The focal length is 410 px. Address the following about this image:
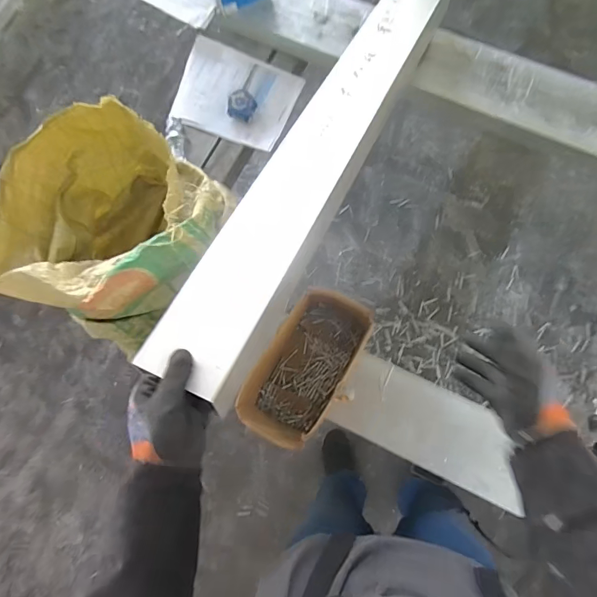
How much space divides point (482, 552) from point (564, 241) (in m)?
1.170

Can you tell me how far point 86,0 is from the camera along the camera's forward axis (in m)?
1.847

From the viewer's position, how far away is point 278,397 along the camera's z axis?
2.536 feet

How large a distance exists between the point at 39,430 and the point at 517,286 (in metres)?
1.742

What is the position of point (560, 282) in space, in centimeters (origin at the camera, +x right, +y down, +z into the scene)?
(88.9, -5.0, 138.3)

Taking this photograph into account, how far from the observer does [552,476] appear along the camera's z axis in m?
0.392

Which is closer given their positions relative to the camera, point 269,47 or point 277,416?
point 277,416

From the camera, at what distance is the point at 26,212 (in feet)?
2.387

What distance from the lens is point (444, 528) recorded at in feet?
2.282

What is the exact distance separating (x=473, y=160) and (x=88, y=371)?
5.207 feet

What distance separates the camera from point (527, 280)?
4.564 ft

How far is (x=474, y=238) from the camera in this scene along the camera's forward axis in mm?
1455

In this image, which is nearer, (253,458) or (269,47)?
(269,47)

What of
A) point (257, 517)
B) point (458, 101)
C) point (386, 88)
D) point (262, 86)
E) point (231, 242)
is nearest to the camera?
point (231, 242)

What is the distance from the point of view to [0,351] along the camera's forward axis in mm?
1536

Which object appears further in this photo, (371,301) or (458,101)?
(371,301)

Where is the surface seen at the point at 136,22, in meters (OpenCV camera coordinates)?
(-0.688, -1.170, 1.811)

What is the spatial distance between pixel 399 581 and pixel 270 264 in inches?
15.75

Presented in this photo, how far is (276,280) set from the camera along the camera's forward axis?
508 millimetres

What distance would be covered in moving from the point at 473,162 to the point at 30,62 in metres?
1.882

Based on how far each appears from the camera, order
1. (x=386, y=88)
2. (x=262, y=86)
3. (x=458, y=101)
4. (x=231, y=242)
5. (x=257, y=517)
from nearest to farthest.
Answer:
(x=231, y=242) → (x=386, y=88) → (x=458, y=101) → (x=262, y=86) → (x=257, y=517)

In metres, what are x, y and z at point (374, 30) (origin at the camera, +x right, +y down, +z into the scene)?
(0.135, -0.474, 0.749)

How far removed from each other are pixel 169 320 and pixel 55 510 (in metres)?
1.355
